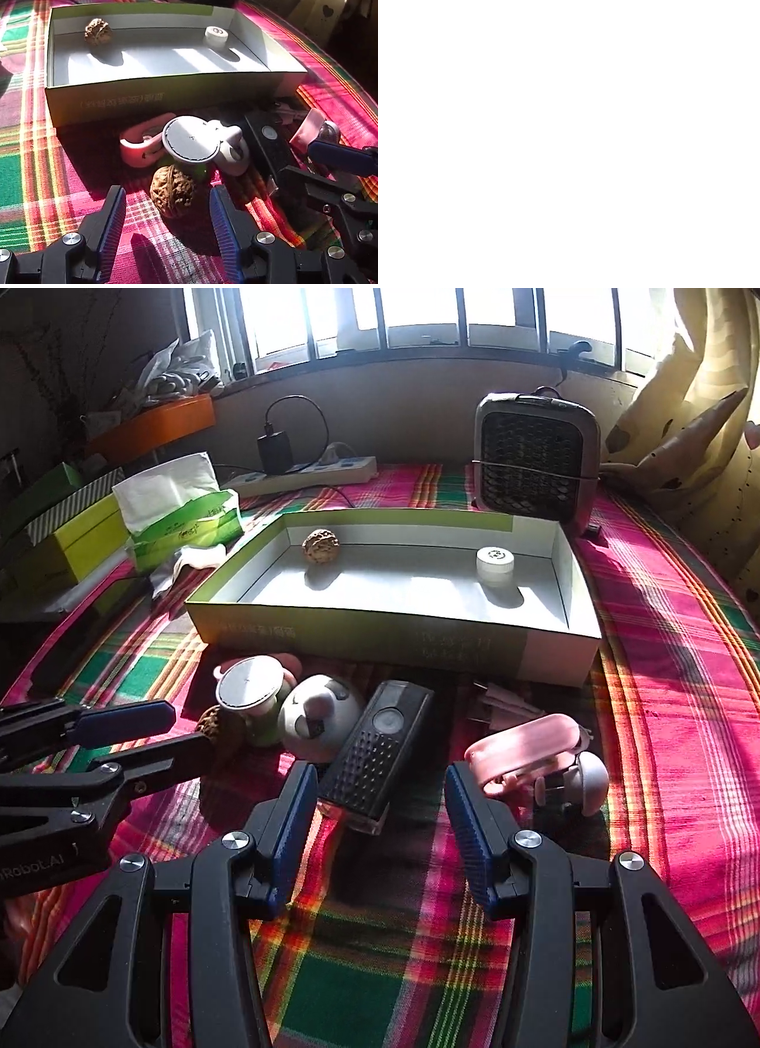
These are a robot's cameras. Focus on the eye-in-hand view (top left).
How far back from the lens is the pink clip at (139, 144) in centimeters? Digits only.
14.1
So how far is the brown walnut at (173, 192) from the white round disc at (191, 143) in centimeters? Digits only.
3.0
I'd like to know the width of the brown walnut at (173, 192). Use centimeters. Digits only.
2.6
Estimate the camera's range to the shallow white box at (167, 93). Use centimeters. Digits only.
17.4
